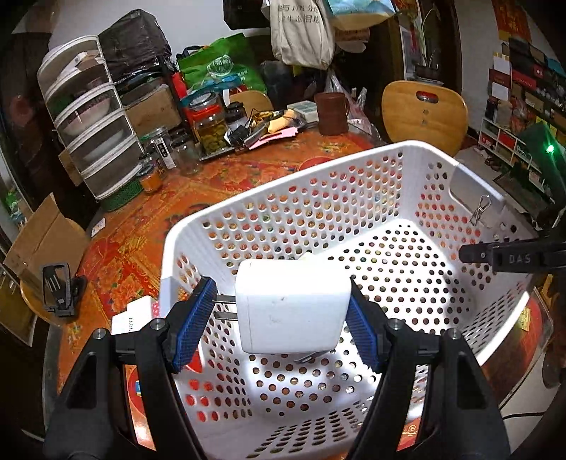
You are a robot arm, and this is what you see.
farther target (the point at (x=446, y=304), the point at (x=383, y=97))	the point at (x=383, y=97)
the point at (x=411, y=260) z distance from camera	23.9 cm
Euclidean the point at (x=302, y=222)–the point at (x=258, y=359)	16.5 cm
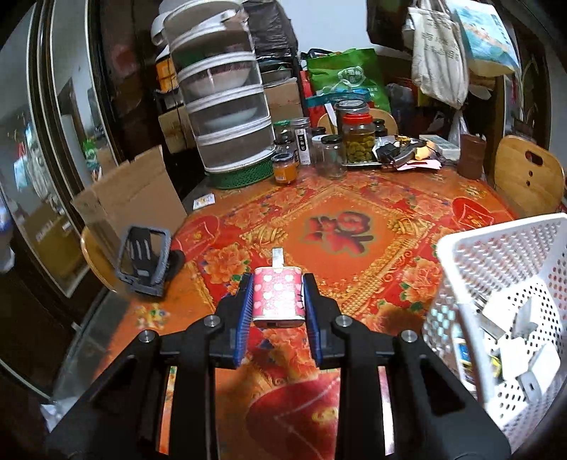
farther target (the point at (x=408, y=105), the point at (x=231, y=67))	the point at (x=408, y=105)
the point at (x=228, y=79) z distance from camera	52.0 cm
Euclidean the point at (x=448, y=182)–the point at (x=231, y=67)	69.7 cm
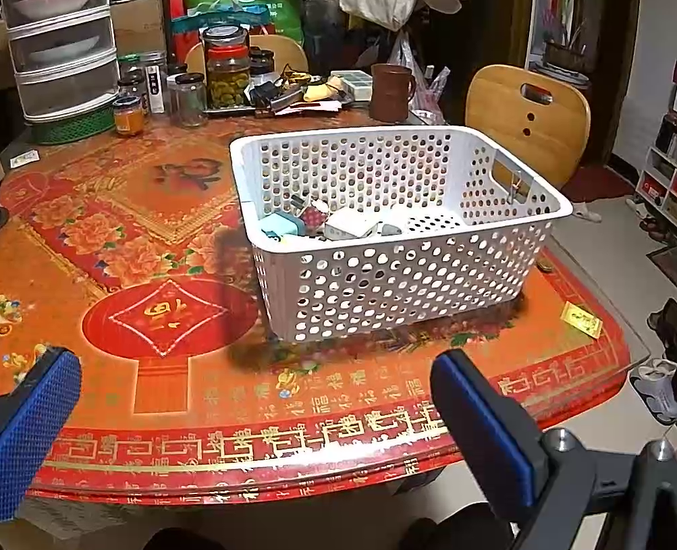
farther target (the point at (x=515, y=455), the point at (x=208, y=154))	the point at (x=208, y=154)
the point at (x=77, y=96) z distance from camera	72.5 cm
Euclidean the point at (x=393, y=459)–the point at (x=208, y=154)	62.5 cm
